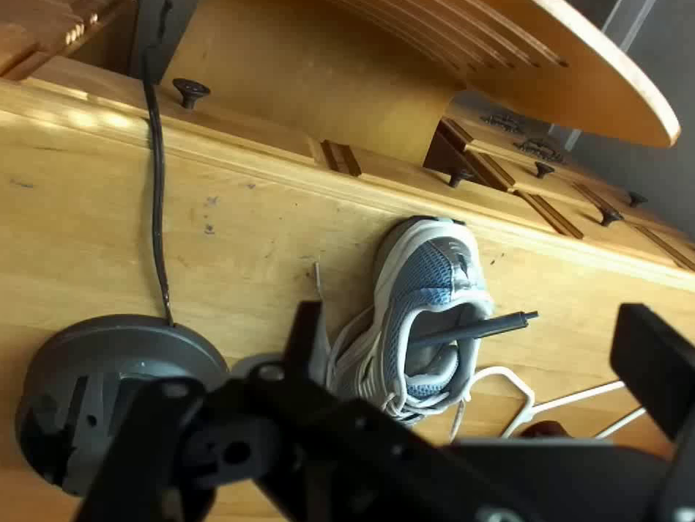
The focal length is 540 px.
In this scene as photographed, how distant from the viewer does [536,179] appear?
762 millimetres

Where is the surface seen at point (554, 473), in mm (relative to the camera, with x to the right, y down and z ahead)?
(34, 35, 87)

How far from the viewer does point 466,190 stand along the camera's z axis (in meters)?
0.548

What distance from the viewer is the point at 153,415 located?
0.101m

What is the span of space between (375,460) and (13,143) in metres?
0.385

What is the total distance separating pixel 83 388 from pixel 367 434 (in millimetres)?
395

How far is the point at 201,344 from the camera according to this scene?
1.562 ft

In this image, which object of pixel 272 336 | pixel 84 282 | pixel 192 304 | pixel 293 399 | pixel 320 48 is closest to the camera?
pixel 293 399

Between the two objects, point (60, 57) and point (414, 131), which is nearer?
point (60, 57)

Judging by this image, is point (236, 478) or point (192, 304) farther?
point (192, 304)

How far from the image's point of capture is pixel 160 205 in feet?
1.325

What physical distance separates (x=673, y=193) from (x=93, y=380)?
95.6 centimetres

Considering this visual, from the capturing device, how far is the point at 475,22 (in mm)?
432

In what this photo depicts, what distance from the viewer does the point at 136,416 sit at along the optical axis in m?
0.101

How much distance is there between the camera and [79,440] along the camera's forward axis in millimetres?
442

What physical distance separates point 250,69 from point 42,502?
55.6 centimetres

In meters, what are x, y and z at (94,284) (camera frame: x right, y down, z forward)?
(-0.202, 0.019, 0.437)
